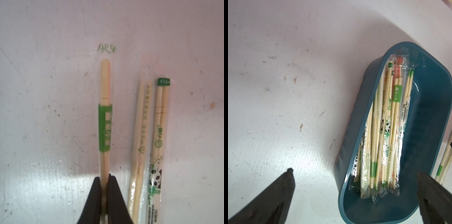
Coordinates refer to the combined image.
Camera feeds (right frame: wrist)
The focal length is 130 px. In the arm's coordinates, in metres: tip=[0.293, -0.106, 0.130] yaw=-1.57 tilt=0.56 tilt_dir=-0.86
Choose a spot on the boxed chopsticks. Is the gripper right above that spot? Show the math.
Boxed chopsticks: pixel (386, 128)
Where the gripper would land: (320, 133)
Error right in the image ≈ 0.109 m
Error up in the image ≈ 0.000 m
Image right, in the arm's axes = (cos(yaw), sin(yaw)) = (cos(-1.57), sin(-1.57)) = (0.001, -1.000)
Image up, in the arm's axes = (-sin(yaw), cos(yaw)) = (1.000, 0.001)
Move = error right · image right + error up · image up = 0.109 · (0.001, -1.000) + 0.000 · (1.000, 0.001) = (0.000, -0.109) m
Goal = tip + move = (0.293, -0.106) + (0.000, -0.109) = (0.293, -0.215) m
Distance to move = √(0.000² + (-0.109)²) = 0.109 m
Lined up (within 0.02 m)? 0.109 ≥ 0.02, so no
